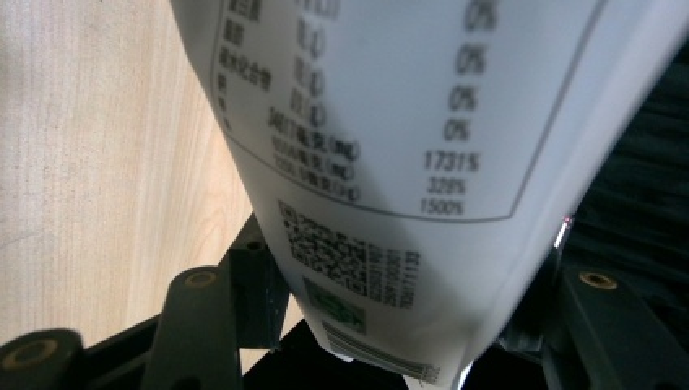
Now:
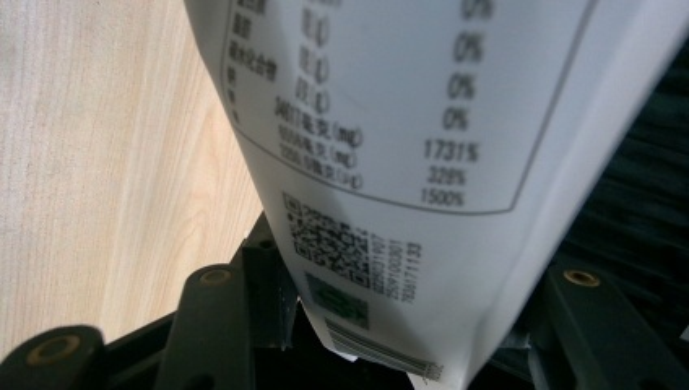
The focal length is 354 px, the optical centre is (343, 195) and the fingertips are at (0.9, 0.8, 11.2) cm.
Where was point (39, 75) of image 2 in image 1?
[49, 76]
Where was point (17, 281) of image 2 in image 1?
[42, 285]
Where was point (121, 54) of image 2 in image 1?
[127, 52]
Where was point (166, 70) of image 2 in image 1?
[174, 68]
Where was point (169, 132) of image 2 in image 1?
[181, 130]
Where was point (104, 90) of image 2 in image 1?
[114, 89]
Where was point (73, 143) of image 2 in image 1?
[87, 145]
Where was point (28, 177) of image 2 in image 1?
[45, 180]
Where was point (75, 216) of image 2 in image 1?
[94, 218]
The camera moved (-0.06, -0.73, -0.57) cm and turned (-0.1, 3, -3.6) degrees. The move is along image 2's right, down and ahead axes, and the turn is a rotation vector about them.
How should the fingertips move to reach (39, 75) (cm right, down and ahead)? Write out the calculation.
Match in image 1: (49, 76)
Lens distortion: small
With the camera's turn undone = (49, 76) rotated by (0.1, -3, 3.6) degrees = (25, 50)
Parallax in y = 50 - 75 = -25 px
Pixels from centre = 50 - 195 = -145 px
Depth = (focal length * move down - pixels from centre * move ahead) / parallax = (354 * (-0.73) - (-145) * (-0.57)) / (-25) = (-258.42 - 82.65) / (-25) = -341.07 / (-25) = 13.6 cm
Right of the camera ≈ -11.8 cm
Down from the camera ≈ -4.7 cm
From the fingertips = (right, down, depth) - fingertips = (-11.8, -4.7, 13.6) - (0.9, 0.8, 11.2) = (-12.7, -5.5, 2.4) cm
Between the fingers? no
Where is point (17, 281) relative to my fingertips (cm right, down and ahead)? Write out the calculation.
Match in image 1: (42, 285)
Lens distortion: small
With the camera's turn undone = (42, 285) rotated by (0.1, -3, 3.6) degrees = (3, 268)
Parallax in x = 3 - 17 = -14 px
Pixels from centre = 3 - 343 = -340 px
Depth = (focal length * move right - pixels from centre * move ahead) / parallax = (354 * (-0.06) - (-340) * (-0.57)) / (-14) = (-21.24 - 193.8) / (-14) = -215.04 / (-14) = 15.4 cm
Right of the camera = (x - centre x) * depth / focal length = (17 - 343) * 15.4 / 354 = -14.2 cm
Down from the camera = (y - centre y) * depth / focal length = (281 - 195) * 15.4 / 354 = 3.7 cm
From the fingertips = (right, down, depth) - fingertips = (-14.2, 3.7, 15.4) - (0.9, 0.8, 11.2) = (-15.1, 2.9, 4.2) cm
Between the fingers? no
